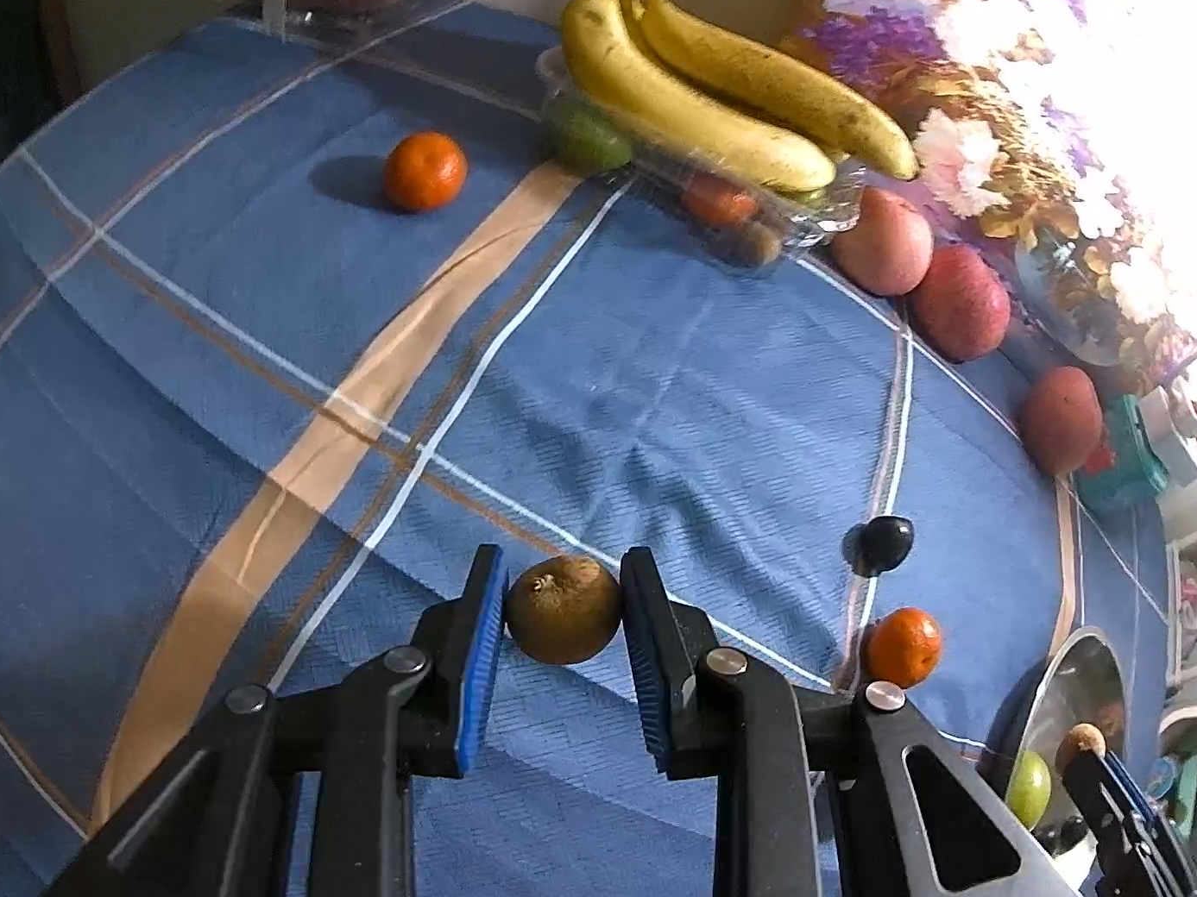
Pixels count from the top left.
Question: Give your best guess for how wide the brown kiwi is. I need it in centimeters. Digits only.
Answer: 2.6

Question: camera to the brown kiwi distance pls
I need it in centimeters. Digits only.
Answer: 10.5

